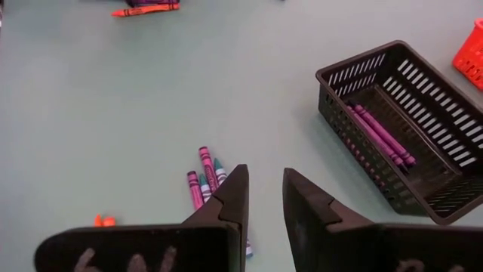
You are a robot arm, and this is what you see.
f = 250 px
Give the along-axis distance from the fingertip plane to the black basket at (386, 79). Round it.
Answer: 0.18 metres or so.
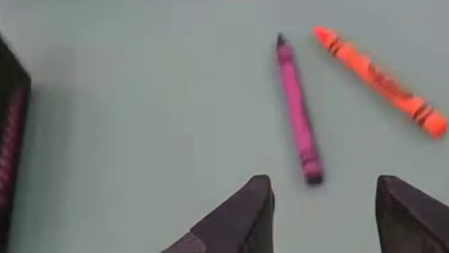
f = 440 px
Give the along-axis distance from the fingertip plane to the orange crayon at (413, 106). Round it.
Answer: 0.11 metres or so.
